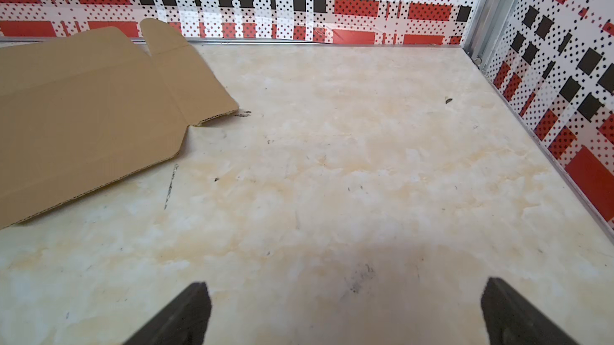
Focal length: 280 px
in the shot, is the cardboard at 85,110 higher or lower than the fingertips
higher

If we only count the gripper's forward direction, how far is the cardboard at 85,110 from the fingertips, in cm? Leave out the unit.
20.4

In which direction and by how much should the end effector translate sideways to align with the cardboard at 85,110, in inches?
left by 10.0

